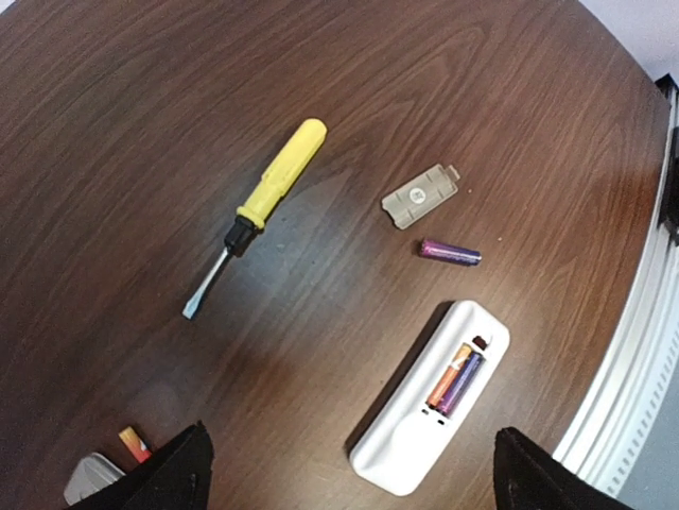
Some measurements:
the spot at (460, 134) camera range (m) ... 0.258
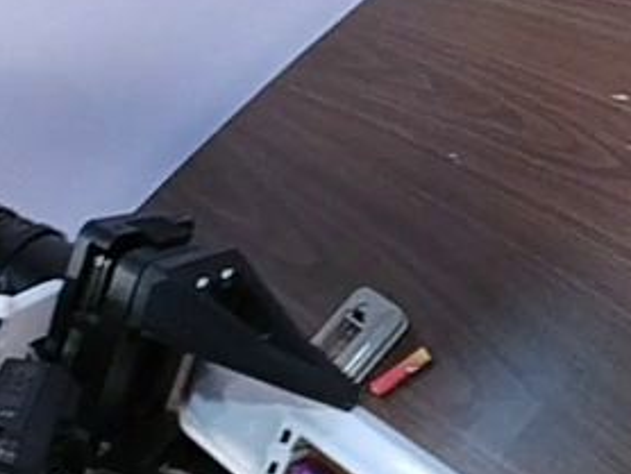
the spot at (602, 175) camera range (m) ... 0.524
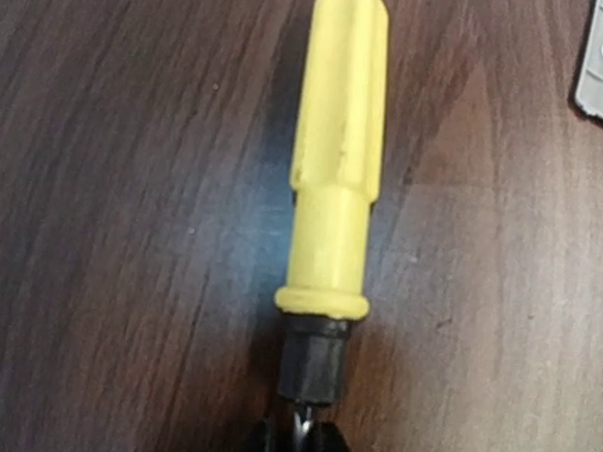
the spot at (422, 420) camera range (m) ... 0.100
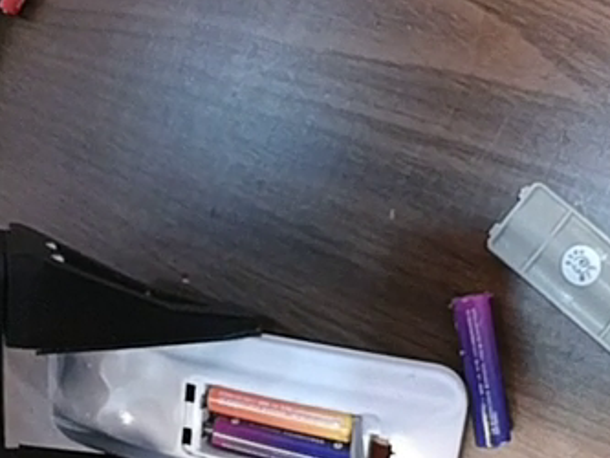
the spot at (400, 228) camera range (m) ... 0.182
